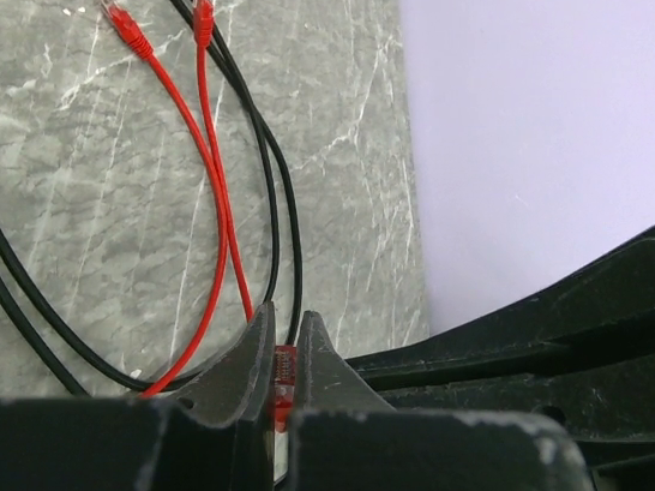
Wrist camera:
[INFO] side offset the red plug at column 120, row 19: Left 12.2 cm
